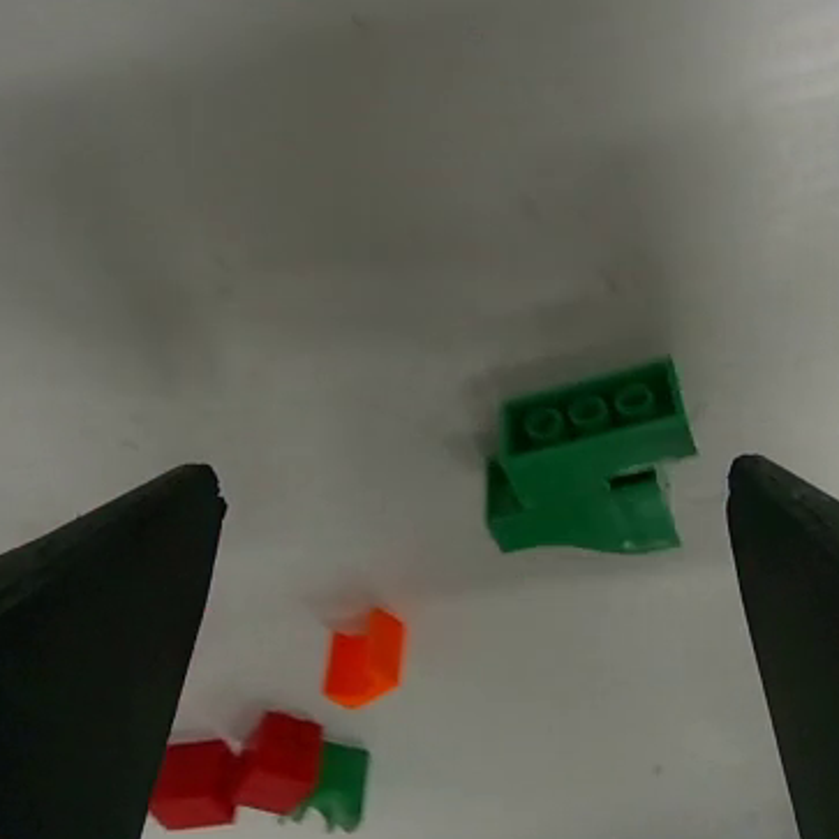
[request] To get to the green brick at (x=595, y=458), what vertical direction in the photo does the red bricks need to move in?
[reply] up
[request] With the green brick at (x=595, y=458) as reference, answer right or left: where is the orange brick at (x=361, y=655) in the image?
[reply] left
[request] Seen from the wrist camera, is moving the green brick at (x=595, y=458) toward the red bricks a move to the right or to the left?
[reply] left
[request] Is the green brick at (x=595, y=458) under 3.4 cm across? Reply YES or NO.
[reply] YES
